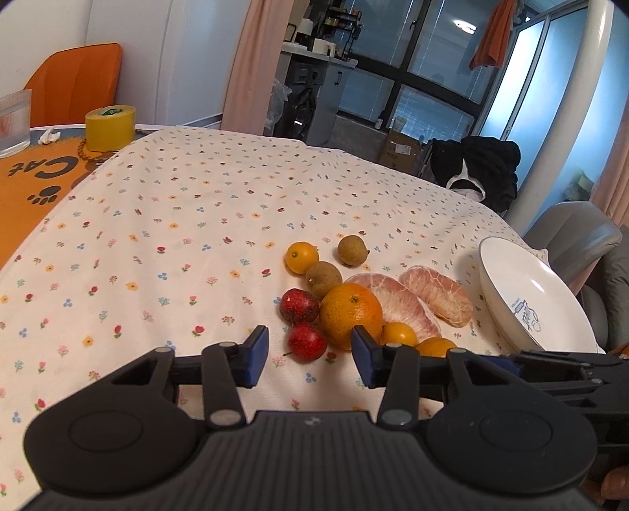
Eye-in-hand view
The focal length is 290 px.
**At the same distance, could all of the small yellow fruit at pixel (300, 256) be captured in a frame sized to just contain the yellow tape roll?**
Yes.

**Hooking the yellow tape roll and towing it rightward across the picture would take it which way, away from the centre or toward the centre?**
Toward the centre.

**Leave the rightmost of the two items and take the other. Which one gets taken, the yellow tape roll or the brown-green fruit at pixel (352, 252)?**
The yellow tape roll.

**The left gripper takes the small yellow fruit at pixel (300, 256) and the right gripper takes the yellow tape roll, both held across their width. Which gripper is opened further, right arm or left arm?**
Right arm.

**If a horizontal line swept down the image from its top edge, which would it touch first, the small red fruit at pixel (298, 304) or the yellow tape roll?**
The yellow tape roll.

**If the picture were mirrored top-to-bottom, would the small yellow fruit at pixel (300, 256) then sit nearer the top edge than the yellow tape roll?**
Yes.

